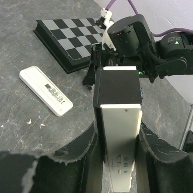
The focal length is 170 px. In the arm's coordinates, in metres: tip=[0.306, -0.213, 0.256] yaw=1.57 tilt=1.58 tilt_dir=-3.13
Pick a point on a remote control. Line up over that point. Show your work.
Remote control: pixel (46, 91)
Where the gripper would land: (44, 182)
Offset right in the picture: about -0.051 m
Offset up in the picture: about 0.172 m
Picture right, in the arm's axes = (cos(yaw), sin(yaw)) = (cos(1.57), sin(1.57)) = (0.001, 1.000)
Picture up, in the arm's axes = (-sin(yaw), cos(yaw)) = (-1.000, 0.001)
Move = offset right * picture right + offset up * picture up = -0.051 * (0.001, 1.000) + 0.172 * (-1.000, 0.001) = (-0.172, -0.051) m
Target = tip + move = (0.306, -0.213) + (-0.172, -0.051) = (0.134, -0.264) m
Length of the move = sqrt((-0.172)^2 + (-0.051)^2) = 0.179 m
Lined up before the move (within 0.02 m)? 0.179 >= 0.02, so no
